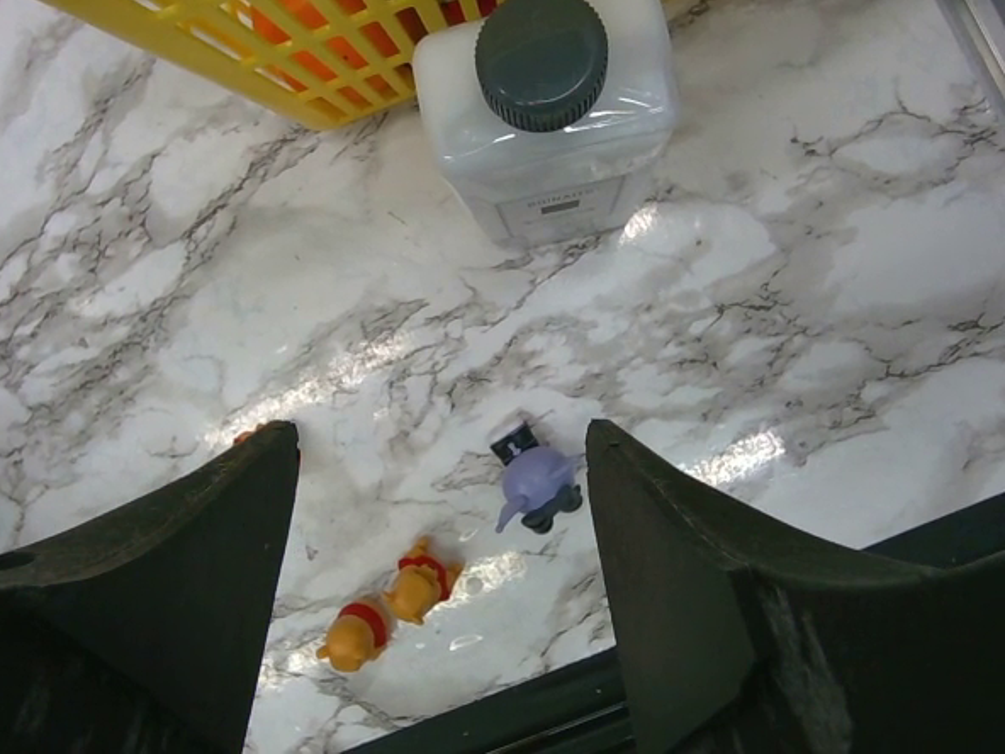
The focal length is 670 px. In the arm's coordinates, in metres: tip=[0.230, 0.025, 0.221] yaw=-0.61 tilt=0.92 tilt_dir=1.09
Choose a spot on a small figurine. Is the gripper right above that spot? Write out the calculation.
Small figurine: pixel (538, 478)
Where the gripper would land: (518, 400)
Gap right in the picture ≈ 0.012 m
Gap up in the picture ≈ -0.035 m
Picture right, in the arm's axes = (cos(yaw), sin(yaw)) = (cos(-0.61), sin(-0.61)) = (0.820, -0.573)
Picture up, in the arm's axes = (-sin(yaw), cos(yaw)) = (0.573, 0.820)
Move = gap right × picture right + gap up × picture up = 0.012 × (0.820, -0.573) + (-0.035) × (0.573, 0.820) = (-0.010, -0.036) m
Target = tip + move = (0.230, 0.025) + (-0.010, -0.036) = (0.220, -0.011) m
Length of the move = √((-0.010)² + (-0.036)²) = 0.037 m
Lined up (within 0.02 m)? 0.037 ≥ 0.02, so no
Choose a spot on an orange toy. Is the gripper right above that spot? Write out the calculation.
Orange toy: pixel (357, 635)
Where the gripper would land: (518, 400)
Gap right in the picture ≈ -0.078 m
Gap up in the picture ≈ -0.114 m
Picture right, in the arm's axes = (cos(yaw), sin(yaw)) = (cos(-0.61), sin(-0.61)) = (0.820, -0.573)
Picture up, in the arm's axes = (-sin(yaw), cos(yaw)) = (0.573, 0.820)
Move = gap right × picture right + gap up × picture up = -0.078 × (0.820, -0.573) + (-0.114) × (0.573, 0.820) = (-0.129, -0.049) m
Target = tip + move = (0.230, 0.025) + (-0.129, -0.049) = (0.101, -0.024) m
Length of the move = √((-0.129)² + (-0.049)²) = 0.138 m
Lined up (within 0.02 m)? 0.138 ≥ 0.02, so no
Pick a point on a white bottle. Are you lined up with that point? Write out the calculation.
White bottle: pixel (550, 107)
Where the gripper would land: (518, 400)
Gap right in the picture ≈ 0.025 m
Gap up in the picture ≈ 0.085 m
Picture right, in the arm's axes = (cos(yaw), sin(yaw)) = (cos(-0.61), sin(-0.61)) = (0.820, -0.573)
Picture up, in the arm's axes = (-sin(yaw), cos(yaw)) = (0.573, 0.820)
Move = gap right × picture right + gap up × picture up = 0.025 × (0.820, -0.573) + 0.085 × (0.573, 0.820) = (0.069, 0.055) m
Target = tip + move = (0.230, 0.025) + (0.069, 0.055) = (0.299, 0.080) m
Length of the move = √(0.069² + 0.055²) = 0.088 m
Lined up (within 0.02 m)? 0.088 ≥ 0.02, so no
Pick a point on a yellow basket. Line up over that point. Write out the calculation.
Yellow basket: pixel (304, 24)
Where the gripper would land: (518, 400)
Gap right in the picture ≈ -0.064 m
Gap up in the picture ≈ 0.141 m
Picture right, in the arm's axes = (cos(yaw), sin(yaw)) = (cos(-0.61), sin(-0.61)) = (0.820, -0.573)
Picture up, in the arm's axes = (-sin(yaw), cos(yaw)) = (0.573, 0.820)
Move = gap right × picture right + gap up × picture up = -0.064 × (0.820, -0.573) + 0.141 × (0.573, 0.820) = (0.028, 0.152) m
Target = tip + move = (0.230, 0.025) + (0.028, 0.152) = (0.258, 0.177) m
Length of the move = √(0.028² + 0.152²) = 0.155 m
Lined up to begin with (within 0.02 m)? 0.155 ≥ 0.02, so no
